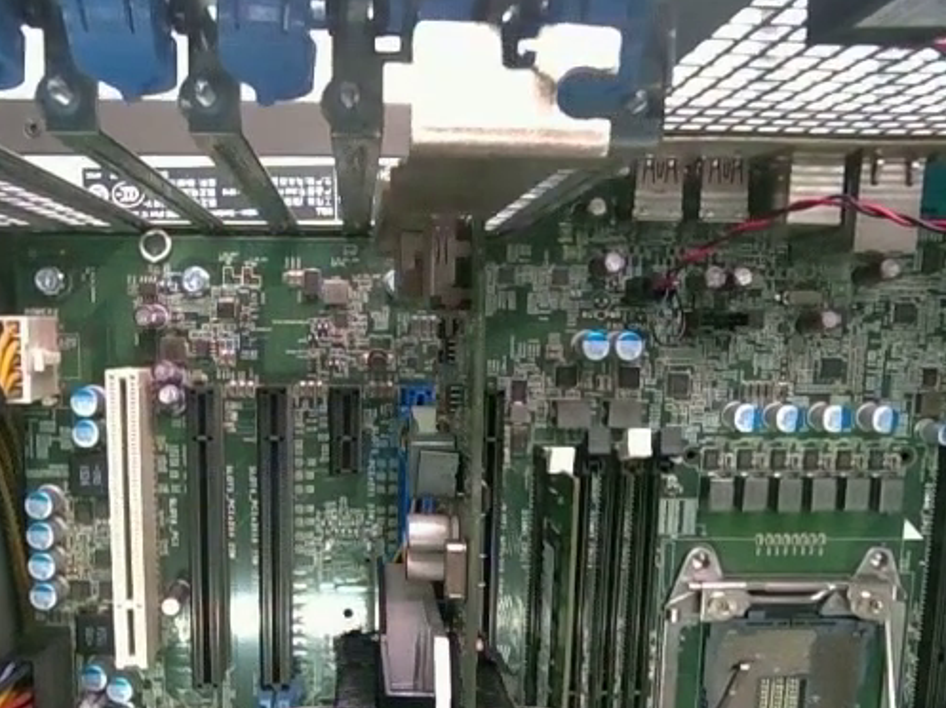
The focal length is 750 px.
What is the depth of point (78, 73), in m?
0.102
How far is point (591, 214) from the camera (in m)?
0.202
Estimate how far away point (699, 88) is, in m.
0.144
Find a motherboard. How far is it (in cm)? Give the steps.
Location: (707, 444)
Edge pixels: (27, 457), (932, 514)
Apparent span = sqrt((932 - 27)**2 + (514 - 457)**2) = 907 px
Actual span ~ 27.2 cm
Distance from the camera = focal length * actual span / apparent span = 750 * 27.2 / 907 = 22.5 cm
